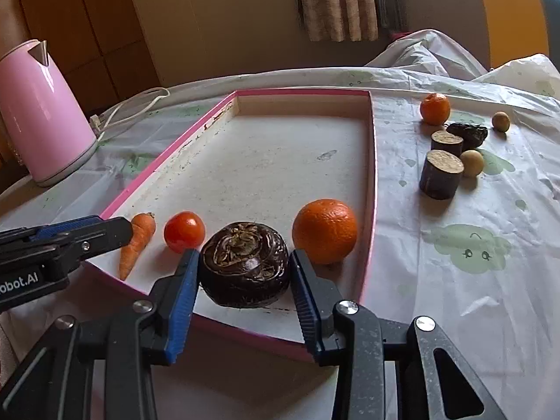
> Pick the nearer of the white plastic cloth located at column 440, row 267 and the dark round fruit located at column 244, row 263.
dark round fruit
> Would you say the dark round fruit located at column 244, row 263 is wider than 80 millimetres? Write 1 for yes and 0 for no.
0
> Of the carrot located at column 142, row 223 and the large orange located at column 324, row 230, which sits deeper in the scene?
carrot
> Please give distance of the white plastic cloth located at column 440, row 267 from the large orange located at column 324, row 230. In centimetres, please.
8.4
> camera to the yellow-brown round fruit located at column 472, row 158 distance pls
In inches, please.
6.6
